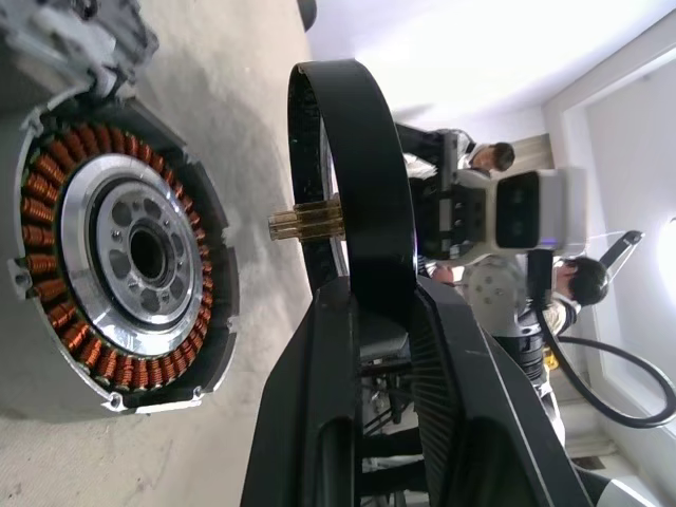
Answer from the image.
**Which is nearer in depth, the point at column 115, row 344 or the point at column 149, row 451?
A: the point at column 115, row 344
B: the point at column 149, row 451**
A

**Which is nearer in depth, the housing at column 128, row 243 or the point at column 461, row 308?
A: the housing at column 128, row 243
B: the point at column 461, row 308**
B

**Which is nearer in depth, the point at column 521, row 252 or the point at column 118, row 405?
A: the point at column 118, row 405
B: the point at column 521, row 252**
A

